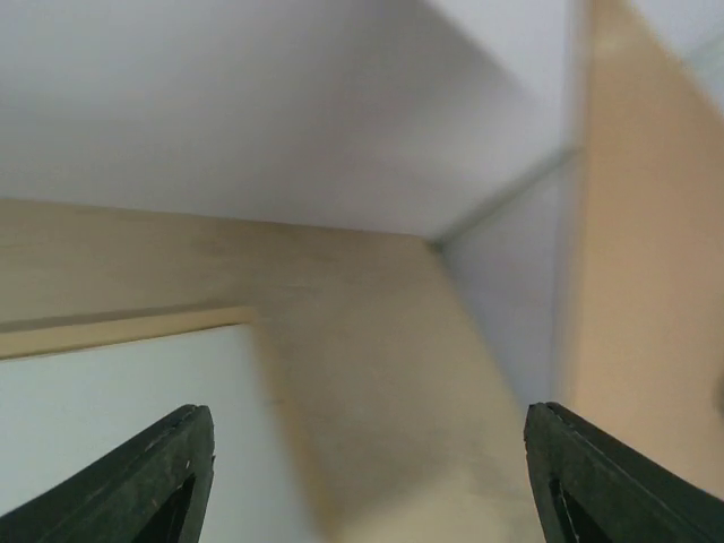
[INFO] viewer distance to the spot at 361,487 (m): 0.458
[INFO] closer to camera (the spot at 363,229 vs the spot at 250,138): spot at 250,138
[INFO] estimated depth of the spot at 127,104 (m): 0.336
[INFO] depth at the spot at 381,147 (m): 0.544
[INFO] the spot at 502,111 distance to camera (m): 0.591
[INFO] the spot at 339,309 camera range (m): 0.586
